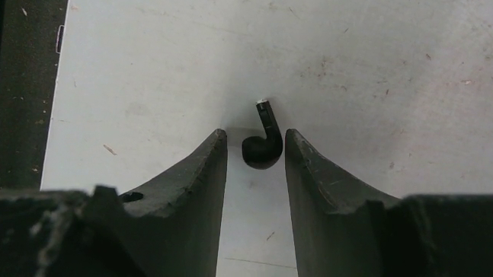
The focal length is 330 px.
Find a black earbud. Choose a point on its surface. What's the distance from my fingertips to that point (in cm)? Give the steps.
Where the fingertips would meet: at (254, 135), depth ≈ 14.9 cm
Black earbud: at (260, 149), depth ≈ 15.1 cm
Ahead = object depth - fingertip depth = 15.1 - 14.9 = 0.2 cm
Right of the fingertips ≈ 0.3 cm
Down from the fingertips ≈ 0.7 cm
Total distance = sqrt(ahead^2 + right^2 + down^2) = sqrt(0.2^2 + 0.3^2 + 0.7^2) = 0.8 cm
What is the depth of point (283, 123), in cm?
15.6
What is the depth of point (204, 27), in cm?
13.5
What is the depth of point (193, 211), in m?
0.083
